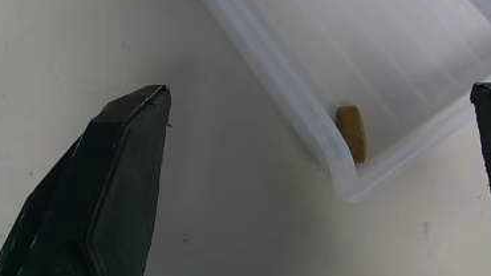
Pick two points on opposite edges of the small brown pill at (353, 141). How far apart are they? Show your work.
Physical span ≈ 1.9 cm
Endpoints: (345, 106), (359, 162)
Span in pixels = √((359 − 345)² + (162 − 106)²) = 58 px
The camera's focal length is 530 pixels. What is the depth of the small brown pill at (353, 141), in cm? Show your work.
Depth = focal length × physical span / span in pixels = 530 × 1.9 / 58 = 17.4 cm
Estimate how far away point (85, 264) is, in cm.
7.8
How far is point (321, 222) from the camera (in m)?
0.167
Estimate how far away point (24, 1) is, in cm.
19.5
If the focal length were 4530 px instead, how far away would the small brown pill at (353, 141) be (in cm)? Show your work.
Depth = focal length × physical span / span in pixels = 4530 × 1.9 / 58 = 148.4 cm
